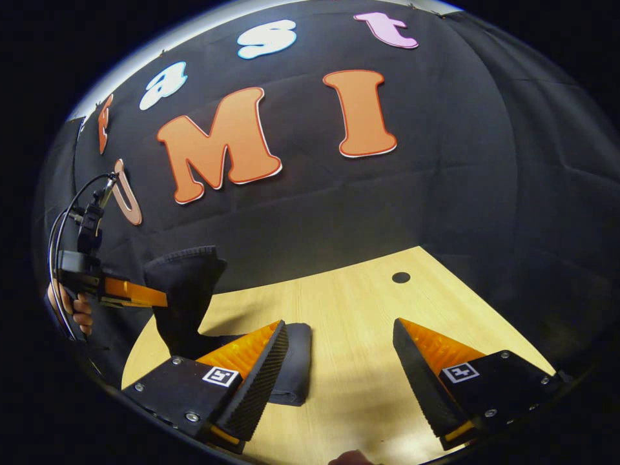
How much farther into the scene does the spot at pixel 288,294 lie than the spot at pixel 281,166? Depth difference is 10.8 centimetres.
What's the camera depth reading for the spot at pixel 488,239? 53.9 centimetres or so.
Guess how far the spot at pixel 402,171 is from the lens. Looks like 51.5 centimetres.
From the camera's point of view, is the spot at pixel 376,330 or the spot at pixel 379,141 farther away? It would be the spot at pixel 379,141.
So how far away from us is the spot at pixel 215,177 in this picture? About 51.7 centimetres from the camera.
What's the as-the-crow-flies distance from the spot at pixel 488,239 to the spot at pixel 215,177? 92.1 centimetres
